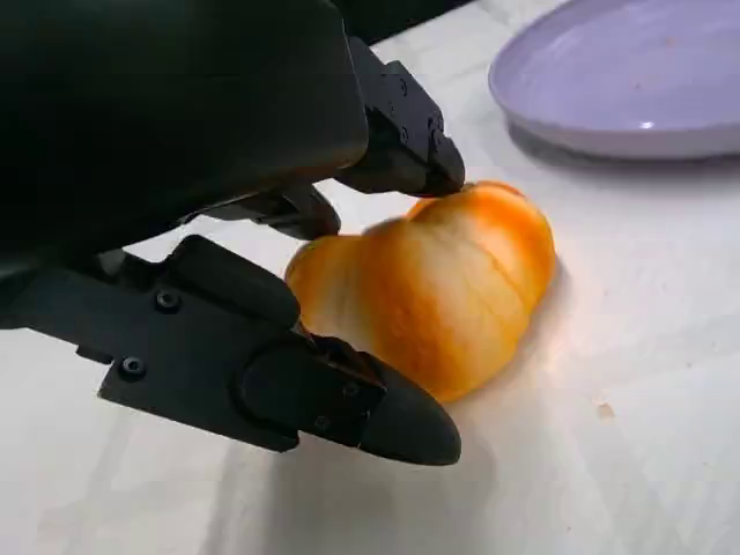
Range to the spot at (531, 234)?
14.9 cm.
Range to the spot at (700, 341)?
13.9 cm.
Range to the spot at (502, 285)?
13.8 cm.
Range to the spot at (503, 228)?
14.4 cm.
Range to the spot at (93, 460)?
20.6 cm.
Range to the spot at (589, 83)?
25.5 cm.
